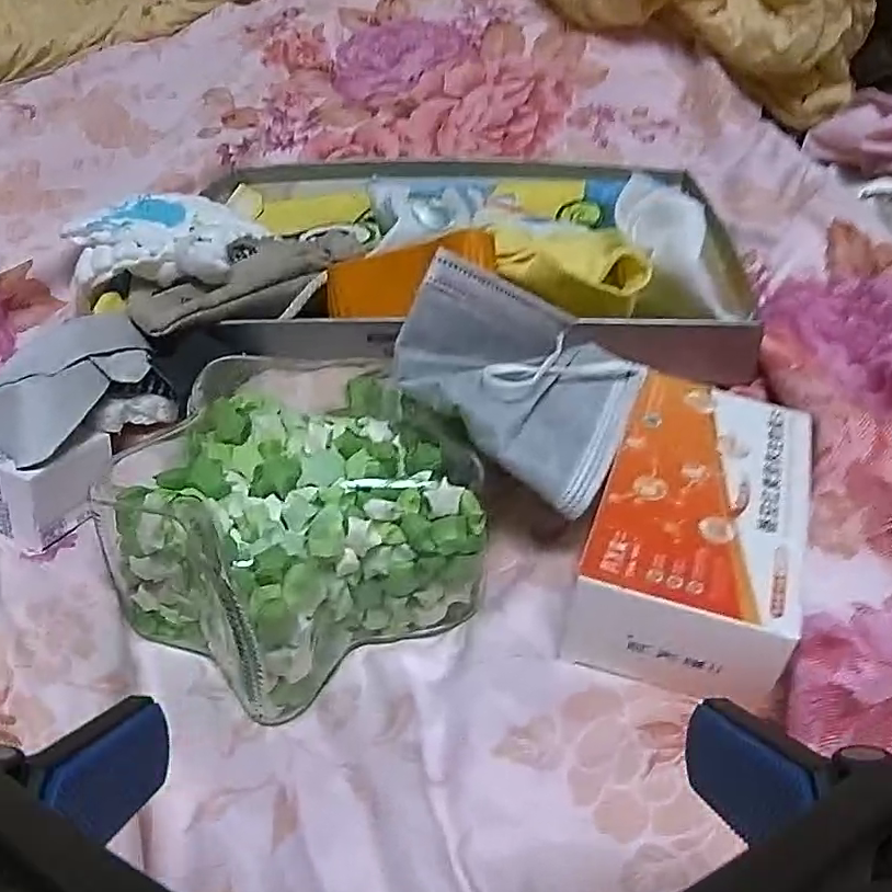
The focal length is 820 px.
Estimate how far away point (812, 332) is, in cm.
40.6
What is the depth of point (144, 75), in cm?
66.1
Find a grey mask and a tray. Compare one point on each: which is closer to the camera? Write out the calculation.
Grey mask: at (512, 411), depth ≈ 28.9 cm
Tray: at (734, 340), depth ≈ 36.5 cm
Depths: 28.9 < 36.5
Closer to the camera: grey mask
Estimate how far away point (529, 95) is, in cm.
64.6
